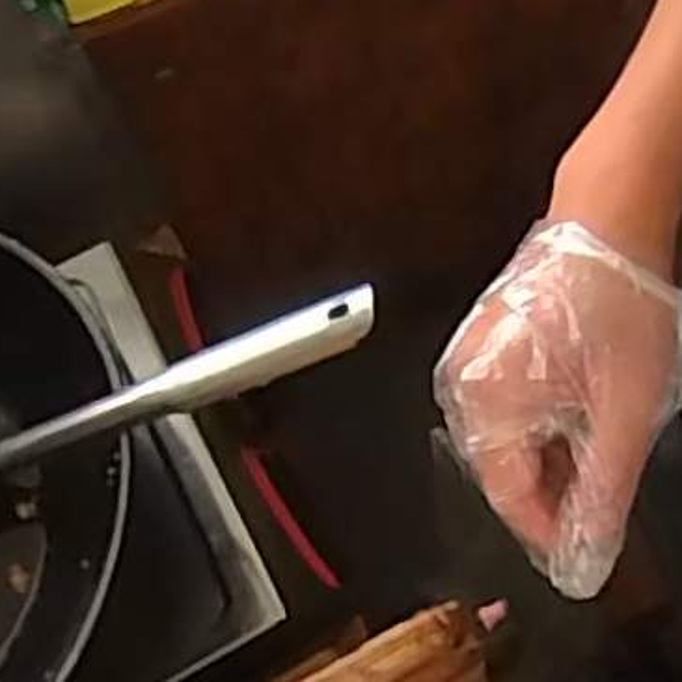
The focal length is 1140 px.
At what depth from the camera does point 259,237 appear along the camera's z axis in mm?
1184

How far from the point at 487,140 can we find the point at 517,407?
0.800 metres

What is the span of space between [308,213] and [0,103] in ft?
1.664

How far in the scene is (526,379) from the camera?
41.6 centimetres

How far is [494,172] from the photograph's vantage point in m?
1.217

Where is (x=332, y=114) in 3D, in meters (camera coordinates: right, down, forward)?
(-0.008, -0.217, 1.071)

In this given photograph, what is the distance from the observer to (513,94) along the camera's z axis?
1.126m

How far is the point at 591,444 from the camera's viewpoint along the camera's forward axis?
412mm

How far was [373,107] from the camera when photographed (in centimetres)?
108.2

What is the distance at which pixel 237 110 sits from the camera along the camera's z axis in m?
1.015

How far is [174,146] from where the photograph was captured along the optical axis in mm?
1030

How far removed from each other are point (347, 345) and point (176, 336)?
366 mm

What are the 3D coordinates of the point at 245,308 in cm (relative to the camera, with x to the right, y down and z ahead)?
(-10.1, -3.8, 123.4)

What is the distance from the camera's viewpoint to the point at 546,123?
1.182m

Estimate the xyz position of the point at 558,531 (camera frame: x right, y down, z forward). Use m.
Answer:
(0.081, 0.070, 0.426)
